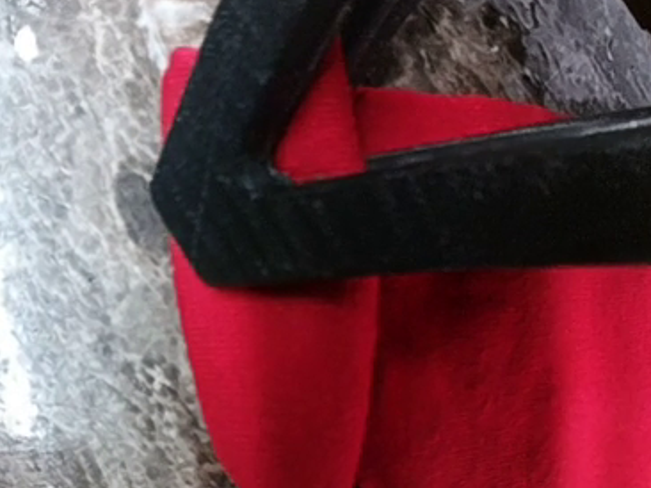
Out of the spot at (642, 451) and the spot at (265, 276), which one is the farther away? -> the spot at (642, 451)
Checking: how far is the spot at (16, 50) from my camera right now? -> 78 mm
Camera distance of the spot at (107, 255)? -> 82 mm
Give the depth of the spot at (70, 376) relative to the camera. -> 81 mm
In this picture, how far from the camera is the spot at (276, 262)? -> 64 mm
